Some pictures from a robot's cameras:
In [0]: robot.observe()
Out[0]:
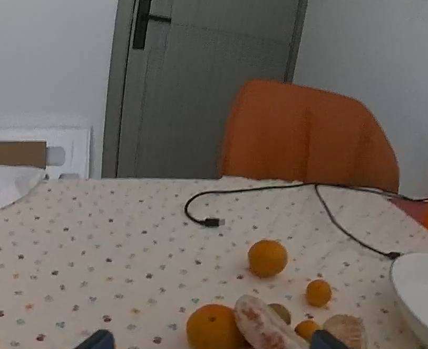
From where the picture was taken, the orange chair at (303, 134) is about 92 cm away.
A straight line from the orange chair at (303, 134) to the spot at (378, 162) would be 20 cm long.
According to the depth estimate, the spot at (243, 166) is 79 cm from the camera.
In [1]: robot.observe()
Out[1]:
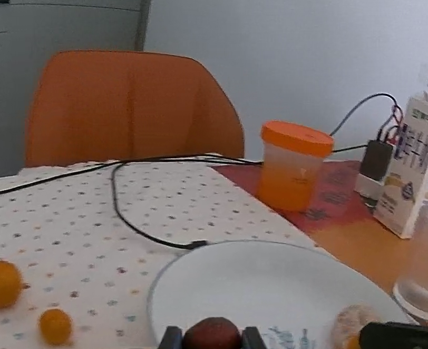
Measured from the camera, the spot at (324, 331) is 30 cm away.
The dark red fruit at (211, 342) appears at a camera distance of 13 cm.
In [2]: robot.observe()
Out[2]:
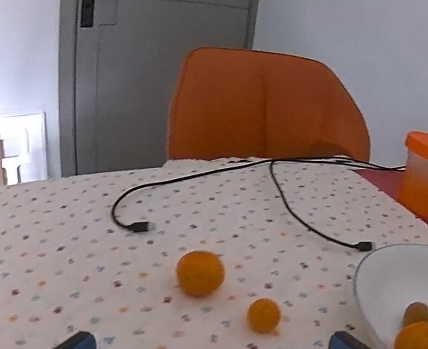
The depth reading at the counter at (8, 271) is 31 cm.
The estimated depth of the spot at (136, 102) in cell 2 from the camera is 172 cm.
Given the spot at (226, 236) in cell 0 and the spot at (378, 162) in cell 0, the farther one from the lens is the spot at (378, 162) in cell 0.
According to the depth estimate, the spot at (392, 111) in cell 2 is 110 cm from the camera.
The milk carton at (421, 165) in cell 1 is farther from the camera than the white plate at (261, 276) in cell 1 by 15 cm.
